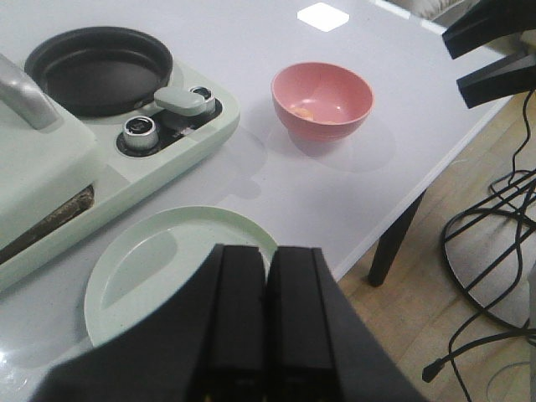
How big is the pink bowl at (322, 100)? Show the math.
True size ≈ 13.5 cm
Edges: (273, 101), (373, 101)
Apparent size = 373 - 273 = 100 px
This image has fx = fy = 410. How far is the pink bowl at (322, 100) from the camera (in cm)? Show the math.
Depth = focal length * true size / apparent size = 410 * 13.5 / 100 = 55.4 cm
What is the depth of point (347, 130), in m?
0.510
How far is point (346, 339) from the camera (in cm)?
7.7
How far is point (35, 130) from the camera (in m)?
0.353
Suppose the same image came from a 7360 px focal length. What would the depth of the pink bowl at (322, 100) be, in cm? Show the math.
Depth = focal length * true size / apparent size = 7360 * 13.5 / 100 = 993.6 cm
